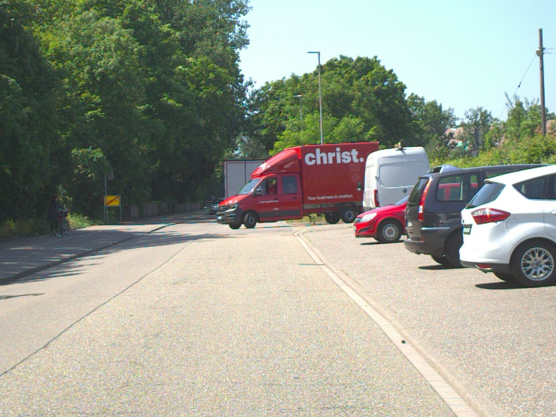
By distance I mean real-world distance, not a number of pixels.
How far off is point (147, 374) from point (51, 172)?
154ft

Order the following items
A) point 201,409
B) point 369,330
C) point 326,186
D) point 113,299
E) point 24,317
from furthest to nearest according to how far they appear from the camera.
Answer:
1. point 326,186
2. point 113,299
3. point 24,317
4. point 369,330
5. point 201,409

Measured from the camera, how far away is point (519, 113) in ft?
254

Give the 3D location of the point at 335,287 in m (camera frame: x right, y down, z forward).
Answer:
(0.89, 1.20, 22.40)

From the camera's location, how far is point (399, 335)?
578 inches

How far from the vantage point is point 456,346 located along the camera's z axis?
13.5 metres

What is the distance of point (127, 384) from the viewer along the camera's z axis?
11.3 metres

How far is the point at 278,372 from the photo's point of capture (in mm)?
11849

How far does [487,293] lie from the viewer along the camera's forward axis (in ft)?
62.0

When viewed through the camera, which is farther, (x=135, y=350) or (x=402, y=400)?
(x=135, y=350)

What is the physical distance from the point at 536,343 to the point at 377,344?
5.16 ft

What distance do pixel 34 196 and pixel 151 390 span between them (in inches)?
2178

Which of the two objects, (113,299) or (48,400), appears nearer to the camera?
(48,400)

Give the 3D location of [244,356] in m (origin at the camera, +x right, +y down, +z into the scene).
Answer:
(-0.30, 1.32, 13.05)

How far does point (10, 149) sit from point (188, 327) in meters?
38.0

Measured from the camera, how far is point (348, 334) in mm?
14890

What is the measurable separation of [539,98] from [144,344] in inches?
2540

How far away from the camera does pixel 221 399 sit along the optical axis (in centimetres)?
1037

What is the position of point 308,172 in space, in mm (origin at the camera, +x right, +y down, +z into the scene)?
(1310, -1511, 61855)

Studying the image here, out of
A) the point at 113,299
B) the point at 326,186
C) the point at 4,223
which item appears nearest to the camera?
the point at 113,299

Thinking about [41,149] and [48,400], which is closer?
[48,400]

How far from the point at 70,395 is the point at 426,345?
162 inches

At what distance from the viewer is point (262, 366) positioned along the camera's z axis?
1221cm
